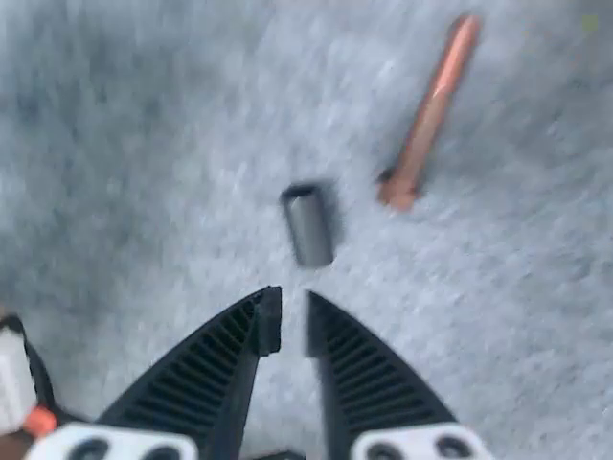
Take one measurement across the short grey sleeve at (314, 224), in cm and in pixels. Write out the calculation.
Physical size ~ 1.6 cm
Opposite edges: (290, 229), (328, 222)
Size in the image = sqrt((328 - 290)**2 + (229 - 222)**2) = 39 px
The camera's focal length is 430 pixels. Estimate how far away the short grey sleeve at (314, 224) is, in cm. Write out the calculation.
Depth = focal length * physical size / size in the image = 430 * 1.6 / 39 = 17.6 cm
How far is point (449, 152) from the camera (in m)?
0.178
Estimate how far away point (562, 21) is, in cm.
15.8
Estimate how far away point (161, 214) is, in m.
0.191
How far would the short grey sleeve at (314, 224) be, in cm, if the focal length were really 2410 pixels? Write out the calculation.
Depth = focal length * physical size / size in the image = 2410 * 1.6 / 39 = 98.9 cm
